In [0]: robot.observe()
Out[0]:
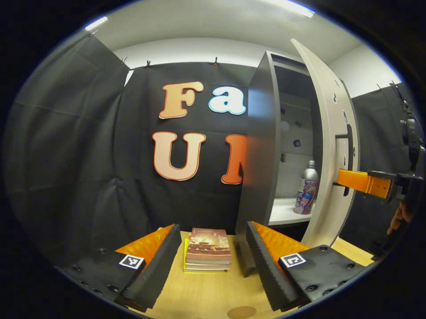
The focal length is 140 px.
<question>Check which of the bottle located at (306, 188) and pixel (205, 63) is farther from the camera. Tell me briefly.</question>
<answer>Probably pixel (205, 63).</answer>
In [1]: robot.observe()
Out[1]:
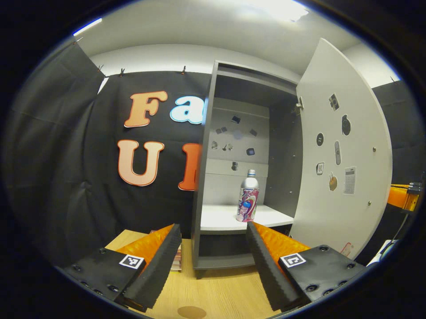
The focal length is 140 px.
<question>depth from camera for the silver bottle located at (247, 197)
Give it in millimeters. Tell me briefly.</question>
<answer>I'd say 436mm.</answer>
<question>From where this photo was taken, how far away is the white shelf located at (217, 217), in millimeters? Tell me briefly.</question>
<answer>Maybe 475mm.</answer>
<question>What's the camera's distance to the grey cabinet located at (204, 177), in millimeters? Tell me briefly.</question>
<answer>Roughly 376mm from the viewpoint.</answer>
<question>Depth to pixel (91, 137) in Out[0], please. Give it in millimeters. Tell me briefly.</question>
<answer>The depth is 587mm.</answer>
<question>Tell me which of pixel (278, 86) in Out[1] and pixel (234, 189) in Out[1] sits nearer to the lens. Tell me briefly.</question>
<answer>Closer: pixel (278, 86) in Out[1]</answer>
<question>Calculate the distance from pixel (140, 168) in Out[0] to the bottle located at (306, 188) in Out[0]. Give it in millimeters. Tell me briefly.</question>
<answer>My estimate is 890mm.</answer>
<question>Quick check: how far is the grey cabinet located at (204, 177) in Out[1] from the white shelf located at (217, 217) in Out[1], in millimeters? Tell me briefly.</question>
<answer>214mm</answer>
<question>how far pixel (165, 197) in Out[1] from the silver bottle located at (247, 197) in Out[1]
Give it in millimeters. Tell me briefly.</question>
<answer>It comes to 564mm.</answer>
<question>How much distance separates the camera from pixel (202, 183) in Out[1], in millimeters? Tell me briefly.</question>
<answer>375mm from the camera.</answer>
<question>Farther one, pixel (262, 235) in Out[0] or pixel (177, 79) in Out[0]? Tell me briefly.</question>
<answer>Pixel (177, 79) in Out[0] is deeper.</answer>
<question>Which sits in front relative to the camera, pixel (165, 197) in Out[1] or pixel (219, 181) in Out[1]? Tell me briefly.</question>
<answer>Going with pixel (219, 181) in Out[1].</answer>
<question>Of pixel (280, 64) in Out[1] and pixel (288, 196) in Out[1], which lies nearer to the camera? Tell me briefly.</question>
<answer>Pixel (288, 196) in Out[1], I think.</answer>
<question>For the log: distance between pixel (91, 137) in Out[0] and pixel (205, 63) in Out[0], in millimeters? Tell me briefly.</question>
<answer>Just about 974mm.</answer>
